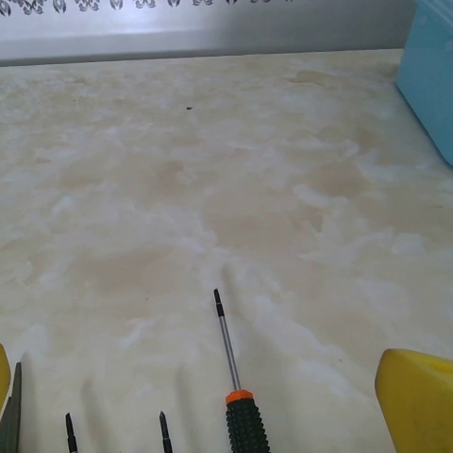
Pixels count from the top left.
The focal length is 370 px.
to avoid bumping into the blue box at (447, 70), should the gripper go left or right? Left
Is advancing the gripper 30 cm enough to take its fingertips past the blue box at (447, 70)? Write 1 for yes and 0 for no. 1
